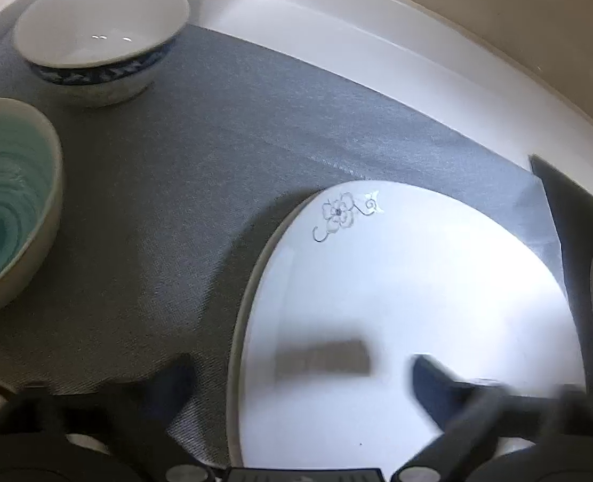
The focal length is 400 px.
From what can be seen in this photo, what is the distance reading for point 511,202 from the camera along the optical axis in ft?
0.995

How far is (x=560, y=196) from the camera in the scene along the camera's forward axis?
351 mm

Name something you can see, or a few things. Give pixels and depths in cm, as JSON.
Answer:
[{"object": "blue-banded bowl", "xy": [104, 46], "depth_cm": 26.9}]

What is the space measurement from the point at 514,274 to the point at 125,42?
0.327 m

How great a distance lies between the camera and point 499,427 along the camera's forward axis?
0.071 metres

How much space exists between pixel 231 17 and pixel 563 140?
1.400 feet

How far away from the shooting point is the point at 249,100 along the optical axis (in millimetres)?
283

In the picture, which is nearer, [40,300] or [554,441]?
[554,441]

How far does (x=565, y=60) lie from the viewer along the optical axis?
36.3 centimetres

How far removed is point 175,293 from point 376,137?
7.78 inches

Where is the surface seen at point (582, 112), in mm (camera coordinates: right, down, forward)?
(373, -176, 408)

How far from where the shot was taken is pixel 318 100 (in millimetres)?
307

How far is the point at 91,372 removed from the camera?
6.30 inches

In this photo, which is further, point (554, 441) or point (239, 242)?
point (239, 242)

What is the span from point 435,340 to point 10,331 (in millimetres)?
214

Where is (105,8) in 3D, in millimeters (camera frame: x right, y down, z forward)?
(-156, -191, 259)

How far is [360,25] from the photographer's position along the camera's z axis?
0.394 m

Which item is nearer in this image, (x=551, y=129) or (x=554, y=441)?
(x=554, y=441)
